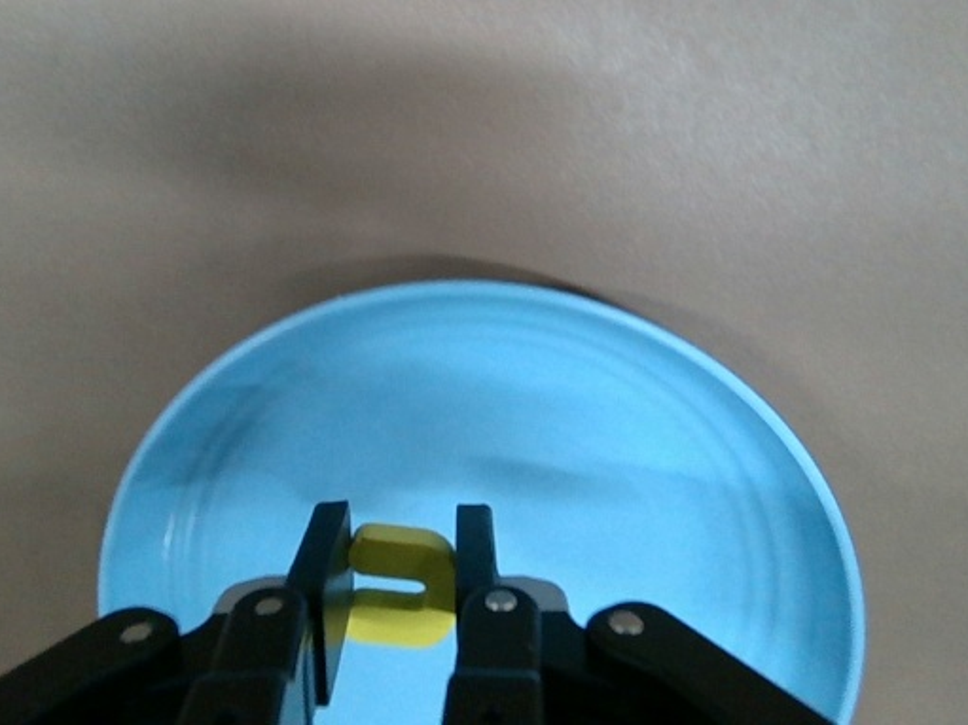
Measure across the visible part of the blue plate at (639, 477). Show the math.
Physical size ≈ 16.8 cm
Opposite edges: (152, 428), (846, 526)
Size in pixels = sqrt((846 - 152)^2 + (526 - 428)^2) = 701 px
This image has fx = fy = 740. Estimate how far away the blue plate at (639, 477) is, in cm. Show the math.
Distance from the camera = focal length * physical size / size in pixels = 740 * 16.8 / 701 = 17.7 cm
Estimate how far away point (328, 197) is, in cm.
18.9
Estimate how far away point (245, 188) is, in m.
0.190
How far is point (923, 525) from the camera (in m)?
0.198
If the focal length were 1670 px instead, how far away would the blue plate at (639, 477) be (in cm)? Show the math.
Distance from the camera = focal length * physical size / size in pixels = 1670 * 16.8 / 701 = 40.0 cm
